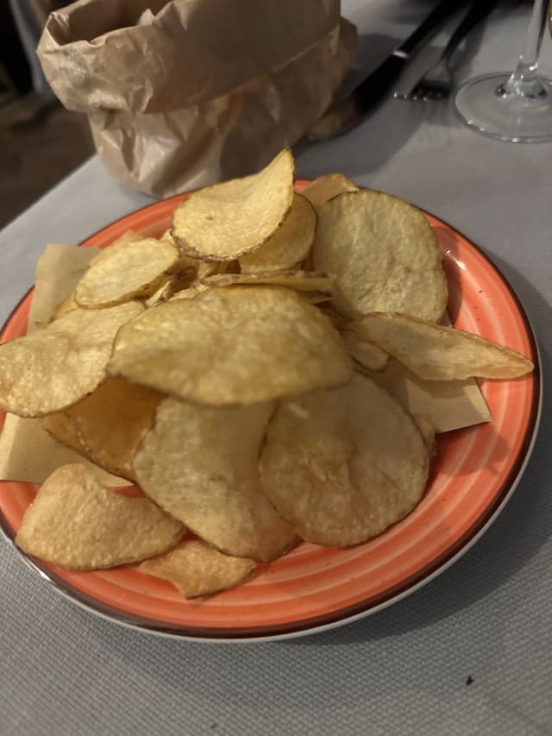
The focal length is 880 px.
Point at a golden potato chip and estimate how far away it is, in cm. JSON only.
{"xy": [232, 348], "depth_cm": 26.9}
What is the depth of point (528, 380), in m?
0.32
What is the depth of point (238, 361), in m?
0.26
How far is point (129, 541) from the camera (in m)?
0.31
